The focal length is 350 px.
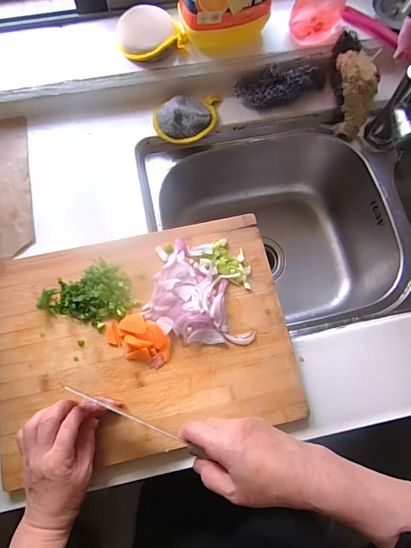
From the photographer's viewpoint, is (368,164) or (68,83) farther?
(368,164)

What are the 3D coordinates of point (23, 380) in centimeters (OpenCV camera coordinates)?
(-24.0, 14.1, 46.1)

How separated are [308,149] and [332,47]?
0.166m

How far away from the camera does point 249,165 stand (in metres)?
0.792

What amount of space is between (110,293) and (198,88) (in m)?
0.386

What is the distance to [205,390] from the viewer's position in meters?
0.468

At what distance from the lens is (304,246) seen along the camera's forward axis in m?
0.785

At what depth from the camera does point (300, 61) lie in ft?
2.014

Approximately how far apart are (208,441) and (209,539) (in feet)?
0.858

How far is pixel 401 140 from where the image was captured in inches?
22.47

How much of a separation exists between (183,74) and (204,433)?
55.6cm

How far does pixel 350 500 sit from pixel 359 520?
0.052 feet

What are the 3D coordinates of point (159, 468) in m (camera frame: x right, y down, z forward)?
(-0.060, 0.253, 0.454)

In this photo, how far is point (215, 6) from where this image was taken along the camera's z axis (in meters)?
0.519

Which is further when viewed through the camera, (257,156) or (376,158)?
(257,156)

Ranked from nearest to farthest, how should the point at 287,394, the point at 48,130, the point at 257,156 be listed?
the point at 287,394 < the point at 48,130 < the point at 257,156

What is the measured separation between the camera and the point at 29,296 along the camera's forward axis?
493 mm

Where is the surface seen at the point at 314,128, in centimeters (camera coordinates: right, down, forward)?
(19.8, -26.6, 64.8)

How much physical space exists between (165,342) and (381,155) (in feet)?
1.690

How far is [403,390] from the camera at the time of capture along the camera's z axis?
504 mm

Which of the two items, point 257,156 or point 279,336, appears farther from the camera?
point 257,156

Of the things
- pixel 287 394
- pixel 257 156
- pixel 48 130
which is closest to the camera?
pixel 287 394

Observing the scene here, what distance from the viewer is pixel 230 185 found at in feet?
2.656
